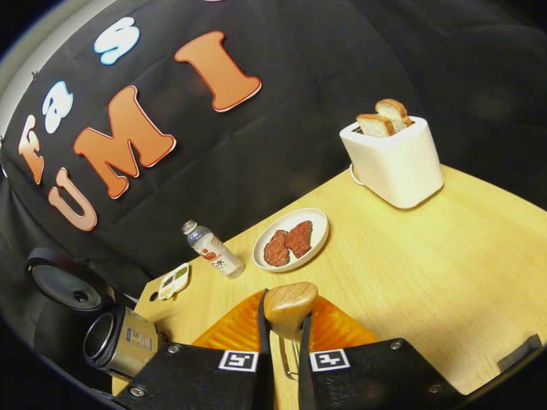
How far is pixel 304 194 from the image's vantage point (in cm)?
75.2

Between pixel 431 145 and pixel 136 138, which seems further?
pixel 136 138

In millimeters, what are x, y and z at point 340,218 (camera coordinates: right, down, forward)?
(151, 35, 479)

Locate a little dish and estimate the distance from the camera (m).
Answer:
[175, 280], 0.664 m

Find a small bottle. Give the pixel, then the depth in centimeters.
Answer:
(214, 251), 49.4 centimeters

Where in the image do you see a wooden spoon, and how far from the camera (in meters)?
(290, 302), 0.106 meters

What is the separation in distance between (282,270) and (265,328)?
345 mm

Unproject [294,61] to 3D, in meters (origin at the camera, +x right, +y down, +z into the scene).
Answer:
(0.061, -0.500, 0.543)

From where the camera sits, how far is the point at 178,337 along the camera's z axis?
405mm

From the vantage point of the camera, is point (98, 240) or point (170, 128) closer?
point (170, 128)

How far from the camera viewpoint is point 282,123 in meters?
0.635

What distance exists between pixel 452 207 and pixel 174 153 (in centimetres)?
74.3

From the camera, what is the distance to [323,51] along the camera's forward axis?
1.721 feet

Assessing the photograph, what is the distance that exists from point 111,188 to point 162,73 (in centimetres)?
48.7

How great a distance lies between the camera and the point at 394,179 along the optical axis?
0.327 metres

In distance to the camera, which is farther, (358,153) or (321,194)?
(321,194)

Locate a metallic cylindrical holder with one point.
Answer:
(117, 341)

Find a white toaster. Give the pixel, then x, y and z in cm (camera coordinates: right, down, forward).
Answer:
[394, 157], at (18.8, -8.2, 30.0)

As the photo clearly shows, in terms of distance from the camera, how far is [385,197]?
1.292 feet

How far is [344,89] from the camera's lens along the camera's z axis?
0.589 m

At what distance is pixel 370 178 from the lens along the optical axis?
42.4 cm

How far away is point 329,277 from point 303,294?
27.1 centimetres
